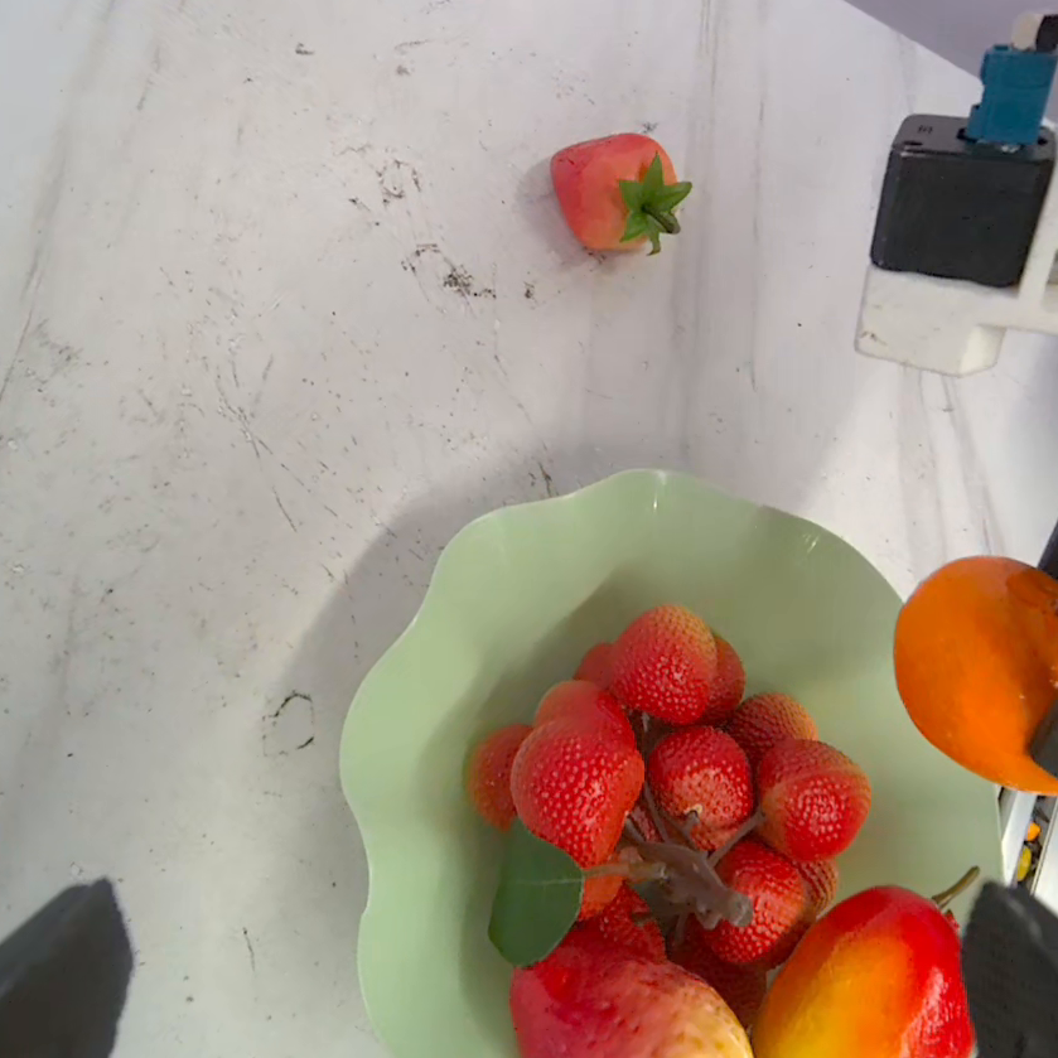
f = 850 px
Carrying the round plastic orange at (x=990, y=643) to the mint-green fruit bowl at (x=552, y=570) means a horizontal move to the left in the frame.
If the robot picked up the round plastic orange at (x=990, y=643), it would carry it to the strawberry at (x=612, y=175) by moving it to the left in the frame.
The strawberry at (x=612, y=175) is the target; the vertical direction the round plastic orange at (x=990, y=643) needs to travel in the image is up.
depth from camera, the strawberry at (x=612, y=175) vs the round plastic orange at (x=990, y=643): farther
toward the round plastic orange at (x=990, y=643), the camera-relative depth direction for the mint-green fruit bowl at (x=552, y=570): closer
